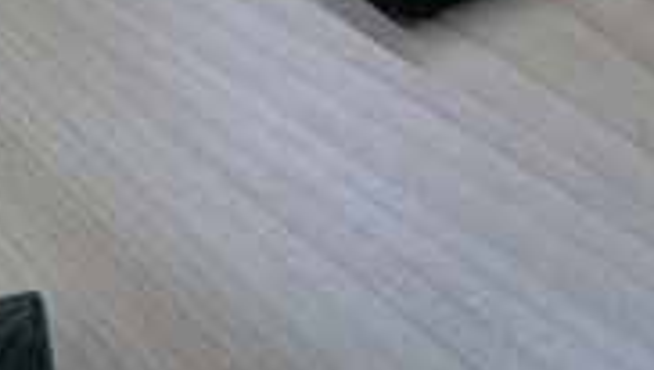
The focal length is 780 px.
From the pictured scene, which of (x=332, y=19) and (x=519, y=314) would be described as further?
(x=332, y=19)

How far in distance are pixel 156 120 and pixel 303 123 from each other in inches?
0.89

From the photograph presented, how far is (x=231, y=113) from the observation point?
12.3 centimetres

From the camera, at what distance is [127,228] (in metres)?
0.113

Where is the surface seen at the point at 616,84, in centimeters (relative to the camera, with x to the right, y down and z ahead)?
(4.6, -1.6, 12.4)

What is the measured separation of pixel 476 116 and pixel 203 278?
0.048 m

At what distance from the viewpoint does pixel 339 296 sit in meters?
0.106

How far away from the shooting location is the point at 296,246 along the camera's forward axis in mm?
110

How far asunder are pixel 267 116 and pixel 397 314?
38 mm

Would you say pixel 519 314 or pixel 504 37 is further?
pixel 504 37

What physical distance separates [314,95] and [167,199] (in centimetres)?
2.8

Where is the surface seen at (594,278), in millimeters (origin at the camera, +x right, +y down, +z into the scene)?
(37, 13, 105)

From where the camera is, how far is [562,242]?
109 mm

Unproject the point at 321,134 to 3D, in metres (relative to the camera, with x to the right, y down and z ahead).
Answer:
(-0.001, -0.007, 0.120)

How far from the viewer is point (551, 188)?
4.47 inches

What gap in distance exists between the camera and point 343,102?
0.124 metres

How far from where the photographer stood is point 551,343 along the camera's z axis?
3.97 inches

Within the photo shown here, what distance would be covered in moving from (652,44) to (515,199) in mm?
39

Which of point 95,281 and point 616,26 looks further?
point 616,26

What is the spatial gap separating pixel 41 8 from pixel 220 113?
0.127ft

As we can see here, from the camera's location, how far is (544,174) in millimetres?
115
